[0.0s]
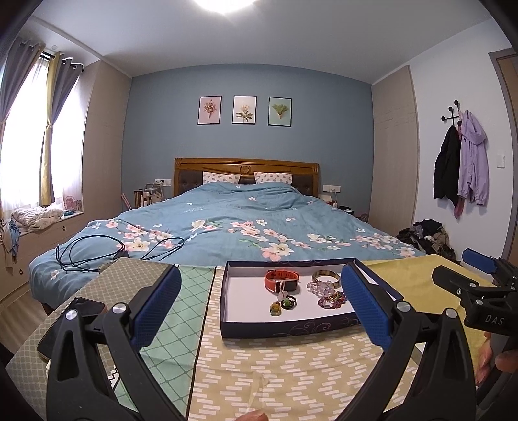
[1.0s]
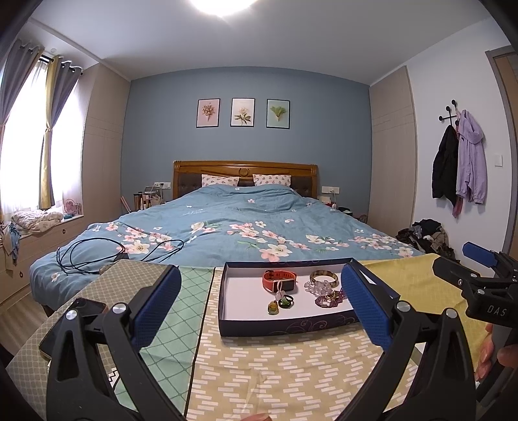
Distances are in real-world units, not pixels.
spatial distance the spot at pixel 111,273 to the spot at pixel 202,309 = 24.4 cm.
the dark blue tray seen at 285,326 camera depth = 23.5 cm.
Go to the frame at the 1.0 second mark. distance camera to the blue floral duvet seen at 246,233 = 83.2 cm.
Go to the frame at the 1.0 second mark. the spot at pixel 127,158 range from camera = 236.3 cm.
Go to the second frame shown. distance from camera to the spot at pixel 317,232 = 112.5 cm.
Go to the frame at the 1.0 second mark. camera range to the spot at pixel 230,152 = 242.8 cm.
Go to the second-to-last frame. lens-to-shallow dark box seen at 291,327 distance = 22.9 cm.
